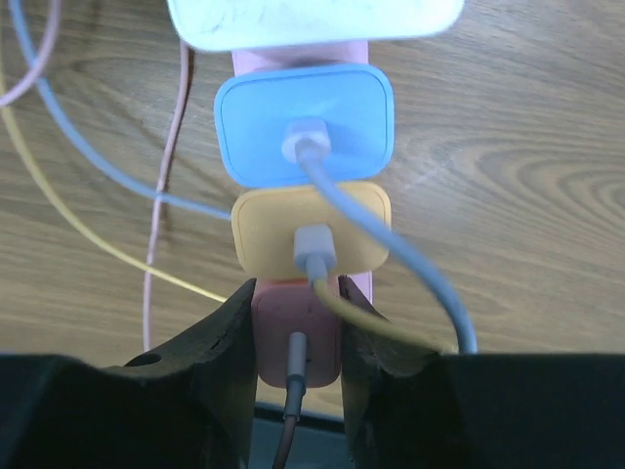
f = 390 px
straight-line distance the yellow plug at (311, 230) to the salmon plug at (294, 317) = 28 millimeters
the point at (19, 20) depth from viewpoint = 147 millimeters
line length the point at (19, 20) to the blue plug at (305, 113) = 133 millimeters
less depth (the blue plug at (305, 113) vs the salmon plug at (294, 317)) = The blue plug
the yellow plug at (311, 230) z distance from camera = 107 millimeters
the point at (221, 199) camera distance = 184 millimeters
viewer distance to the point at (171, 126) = 167 millimeters
